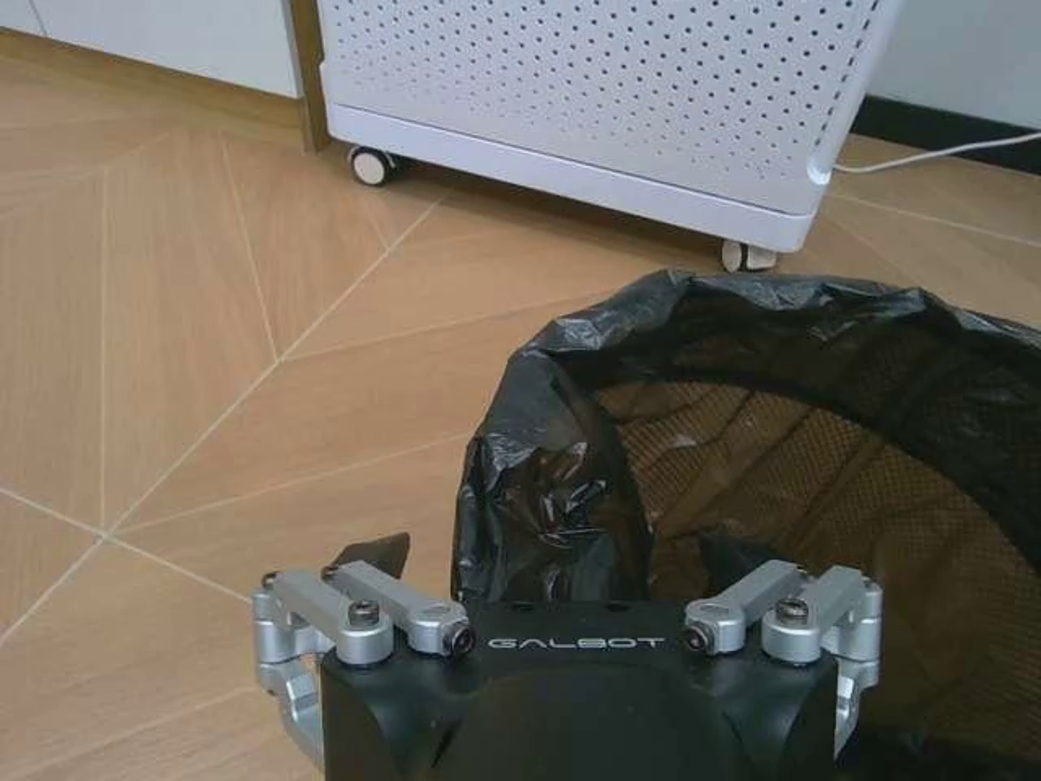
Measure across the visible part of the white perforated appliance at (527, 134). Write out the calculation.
Real size ≈ 55.7 cm
Edge pixels: (332, 134), (846, 134)
Apparent size = 846 − 332 = 514 px
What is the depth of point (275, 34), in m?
0.73
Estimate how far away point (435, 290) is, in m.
0.67
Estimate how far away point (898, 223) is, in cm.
82.5
